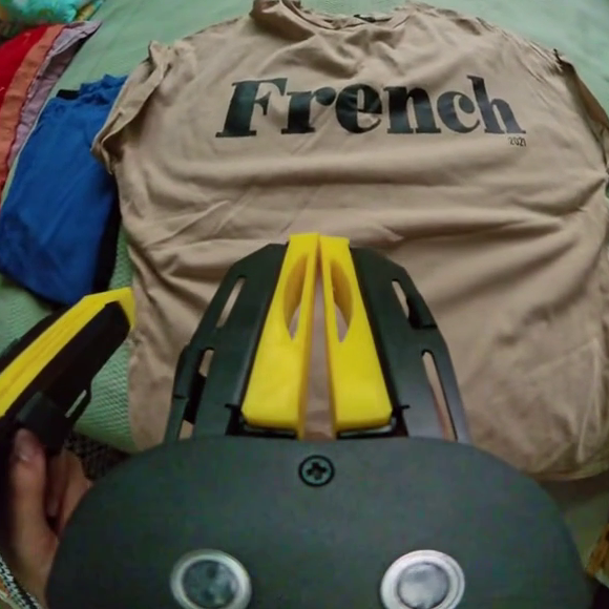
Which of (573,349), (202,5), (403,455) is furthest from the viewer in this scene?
(202,5)

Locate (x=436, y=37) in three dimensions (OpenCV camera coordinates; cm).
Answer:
(19.6, -39.1, 28.5)

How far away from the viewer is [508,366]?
10.20 inches

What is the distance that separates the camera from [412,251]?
28.0 centimetres

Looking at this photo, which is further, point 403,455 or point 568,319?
point 568,319

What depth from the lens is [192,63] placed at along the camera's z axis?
317mm

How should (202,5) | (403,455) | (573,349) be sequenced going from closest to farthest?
(403,455)
(573,349)
(202,5)

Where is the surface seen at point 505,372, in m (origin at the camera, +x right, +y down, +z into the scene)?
(0.205, 0.079, 0.259)

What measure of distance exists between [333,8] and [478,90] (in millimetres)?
279

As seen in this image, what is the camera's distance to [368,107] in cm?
29.0

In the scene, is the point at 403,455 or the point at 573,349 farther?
the point at 573,349

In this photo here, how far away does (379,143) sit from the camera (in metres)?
0.29

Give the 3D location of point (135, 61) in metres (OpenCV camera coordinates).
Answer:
(-0.316, -0.407, 0.351)

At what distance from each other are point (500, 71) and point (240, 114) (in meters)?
0.39

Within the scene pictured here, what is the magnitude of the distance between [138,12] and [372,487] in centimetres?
84.5

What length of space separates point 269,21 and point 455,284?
45.4 cm

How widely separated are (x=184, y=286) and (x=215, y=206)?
9.3 cm

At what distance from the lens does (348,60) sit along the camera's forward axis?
29.2 centimetres

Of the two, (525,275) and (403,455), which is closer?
(403,455)

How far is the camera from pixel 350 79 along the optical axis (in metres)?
0.29

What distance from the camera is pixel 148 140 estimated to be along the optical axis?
0.31m

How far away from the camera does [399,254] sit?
11.06 inches

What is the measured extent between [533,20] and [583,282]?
1.890 ft
